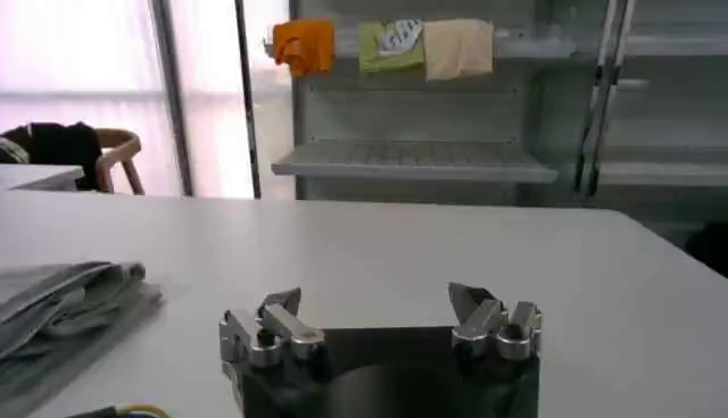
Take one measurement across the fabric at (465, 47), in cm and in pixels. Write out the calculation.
Actual size ≈ 19.1 cm
Opposite edges: (424, 51), (492, 46)
Size in the image = √((492 − 424)² + (51 − 46)²) = 68 px
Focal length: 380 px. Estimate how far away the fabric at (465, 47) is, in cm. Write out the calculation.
Depth = focal length × actual size / size in the image = 380 × 19.1 / 68 = 106.7 cm
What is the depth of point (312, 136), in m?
1.567
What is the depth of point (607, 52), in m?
0.926
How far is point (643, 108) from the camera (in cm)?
140.1
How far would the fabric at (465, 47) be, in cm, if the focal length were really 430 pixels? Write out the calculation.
Depth = focal length × actual size / size in the image = 430 × 19.1 / 68 = 120.8 cm
